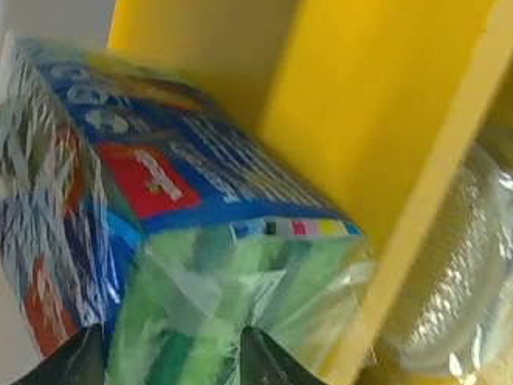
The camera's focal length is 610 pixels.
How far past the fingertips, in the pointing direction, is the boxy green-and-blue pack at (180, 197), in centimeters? approximately 2.1 centimeters
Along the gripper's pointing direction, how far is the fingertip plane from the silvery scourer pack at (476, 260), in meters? approximately 0.056 meters
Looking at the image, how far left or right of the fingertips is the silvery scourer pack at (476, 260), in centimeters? right 10.6 centimeters
